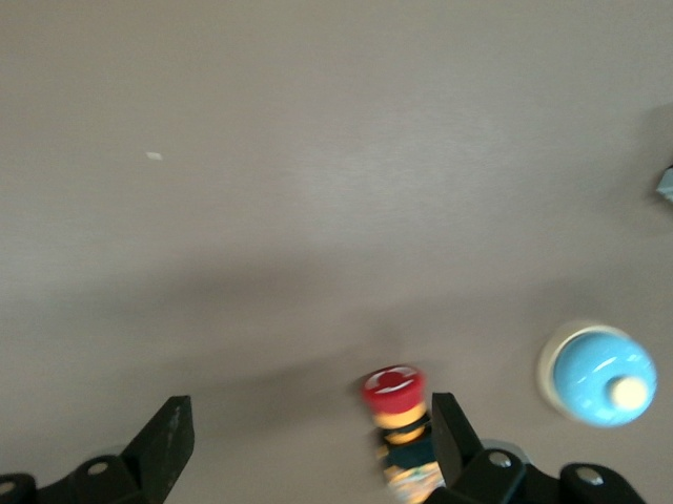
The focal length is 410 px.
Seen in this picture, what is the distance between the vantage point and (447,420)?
12.6cm

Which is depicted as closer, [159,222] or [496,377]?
[159,222]

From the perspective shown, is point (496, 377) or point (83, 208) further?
point (496, 377)

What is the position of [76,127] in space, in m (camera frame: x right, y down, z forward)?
(-0.161, -0.078, 0.247)

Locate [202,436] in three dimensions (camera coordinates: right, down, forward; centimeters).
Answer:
(-8.9, 12.0, 26.4)

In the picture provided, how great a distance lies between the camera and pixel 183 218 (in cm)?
25.5

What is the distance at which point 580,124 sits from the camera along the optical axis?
0.873ft

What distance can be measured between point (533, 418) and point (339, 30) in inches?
11.33

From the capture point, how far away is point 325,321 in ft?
0.868

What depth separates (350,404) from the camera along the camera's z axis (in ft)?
0.882

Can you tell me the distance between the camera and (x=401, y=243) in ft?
0.868

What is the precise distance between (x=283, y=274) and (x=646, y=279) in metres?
0.247

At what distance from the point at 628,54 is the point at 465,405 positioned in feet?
0.843

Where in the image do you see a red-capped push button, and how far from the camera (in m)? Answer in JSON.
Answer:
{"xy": [398, 405], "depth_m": 0.238}

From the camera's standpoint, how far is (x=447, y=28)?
0.257 m

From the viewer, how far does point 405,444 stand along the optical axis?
0.809ft

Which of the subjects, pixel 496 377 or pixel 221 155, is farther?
pixel 496 377

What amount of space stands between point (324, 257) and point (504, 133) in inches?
5.60
